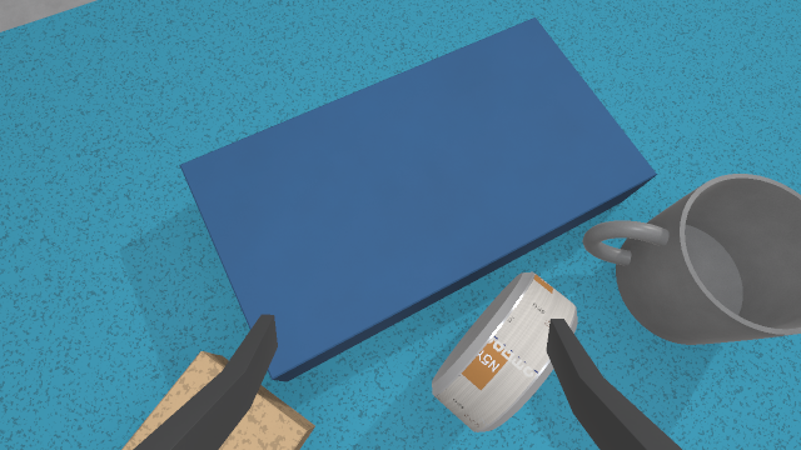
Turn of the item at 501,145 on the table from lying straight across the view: 28°
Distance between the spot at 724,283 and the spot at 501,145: 17.6 centimeters
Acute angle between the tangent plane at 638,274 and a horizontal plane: 88°
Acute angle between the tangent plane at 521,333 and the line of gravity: 88°
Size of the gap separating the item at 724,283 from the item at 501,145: 0.9 centimeters
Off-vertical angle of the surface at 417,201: 90°
